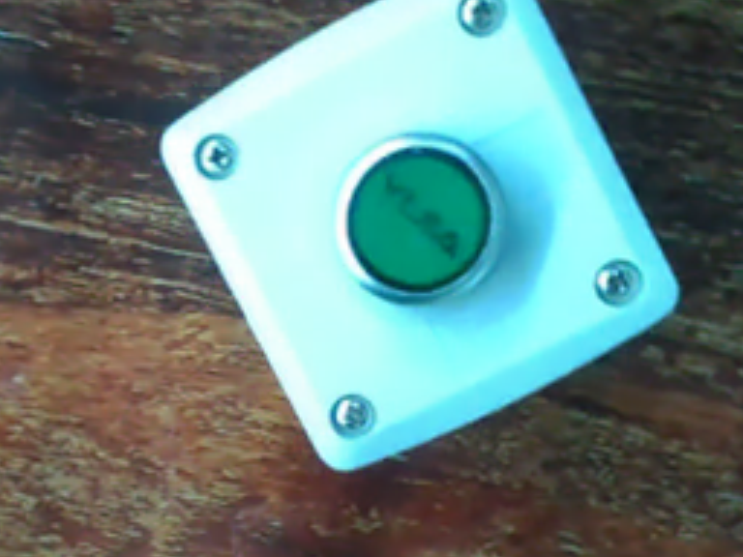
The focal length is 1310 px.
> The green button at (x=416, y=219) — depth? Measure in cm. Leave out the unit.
21.8
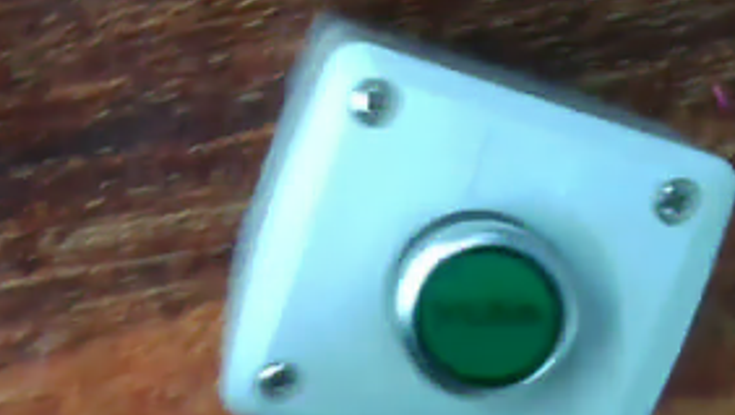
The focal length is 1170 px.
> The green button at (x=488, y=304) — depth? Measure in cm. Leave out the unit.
18.6
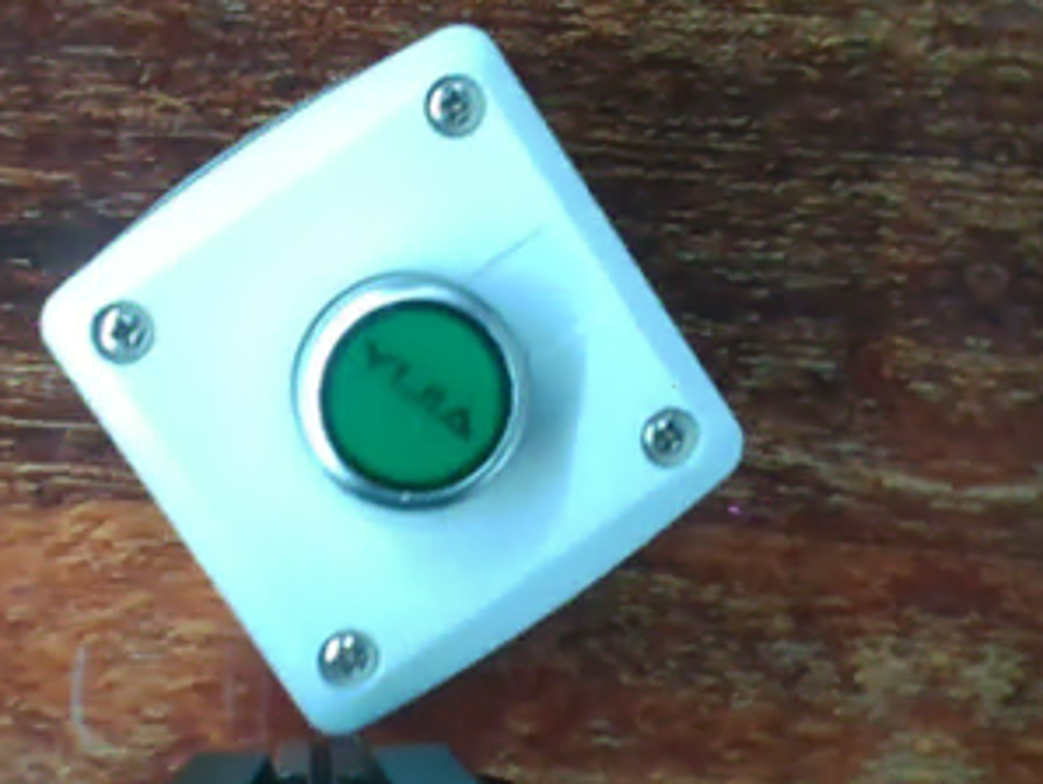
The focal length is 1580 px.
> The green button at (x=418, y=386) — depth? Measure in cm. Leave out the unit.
19.4
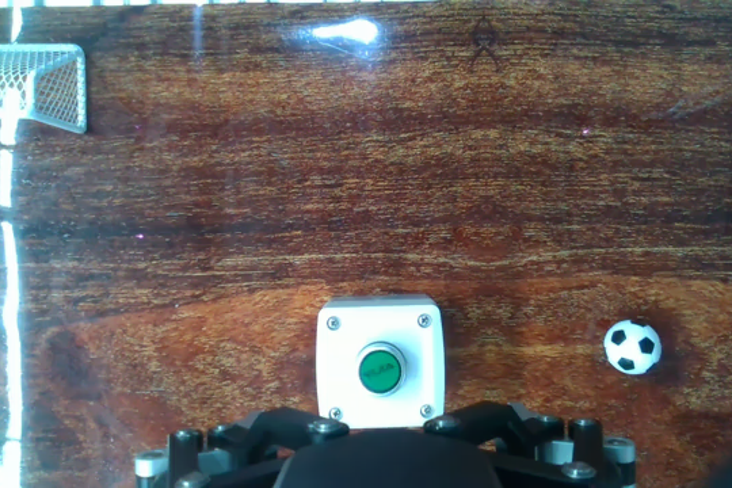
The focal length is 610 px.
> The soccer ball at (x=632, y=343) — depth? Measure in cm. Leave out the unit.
39.1
